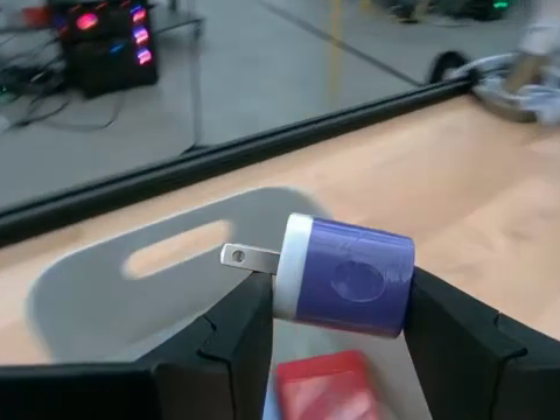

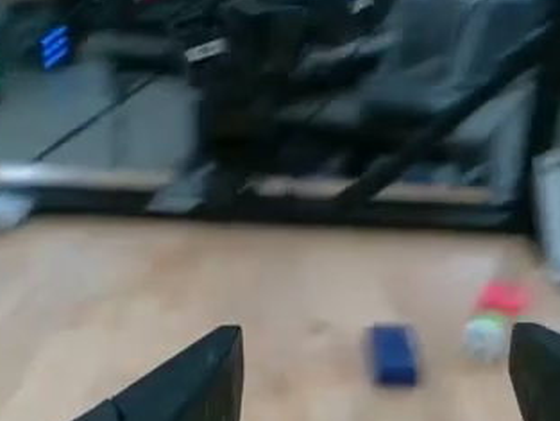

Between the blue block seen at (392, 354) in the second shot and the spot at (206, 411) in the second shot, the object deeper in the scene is the blue block seen at (392, 354) in the second shot.
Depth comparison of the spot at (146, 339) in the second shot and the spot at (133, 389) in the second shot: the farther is the spot at (146, 339) in the second shot.
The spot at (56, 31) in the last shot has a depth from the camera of 5.34 m.
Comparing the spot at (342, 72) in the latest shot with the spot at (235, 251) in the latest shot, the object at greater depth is the spot at (342, 72) in the latest shot.
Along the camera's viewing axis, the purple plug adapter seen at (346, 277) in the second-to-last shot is 0.09 m out.
